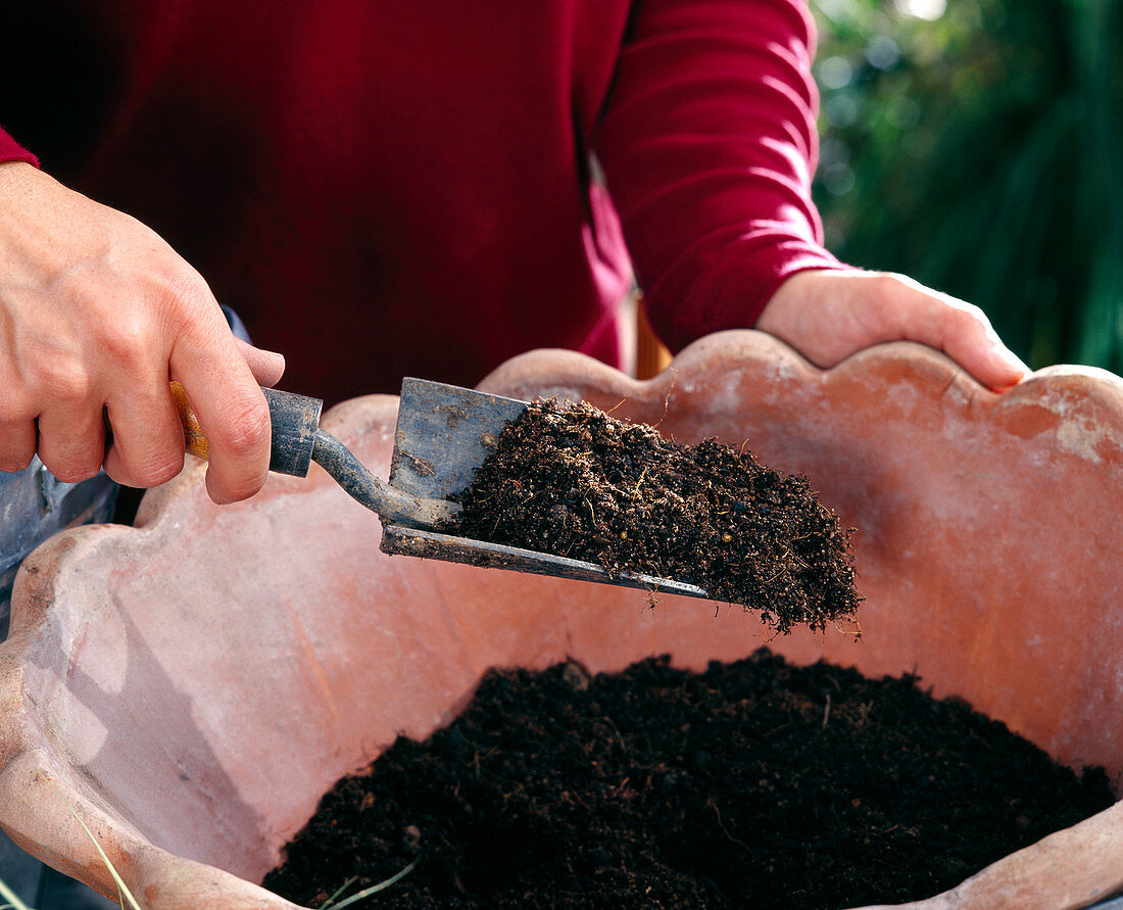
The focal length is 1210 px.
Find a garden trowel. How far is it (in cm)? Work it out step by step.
Pixel: (419, 473)
Edges: (172, 383), (702, 590)
Apparent size = √((702 - 172)² + (590 - 383)²) = 569 px
Physical size ≈ 20.5 cm
Distance from the camera = focal length × physical size / apparent size = 1210 × 20.5 / 569 = 43.6 cm
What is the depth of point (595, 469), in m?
0.431
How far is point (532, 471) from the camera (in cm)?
43.0
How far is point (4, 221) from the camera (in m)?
0.361
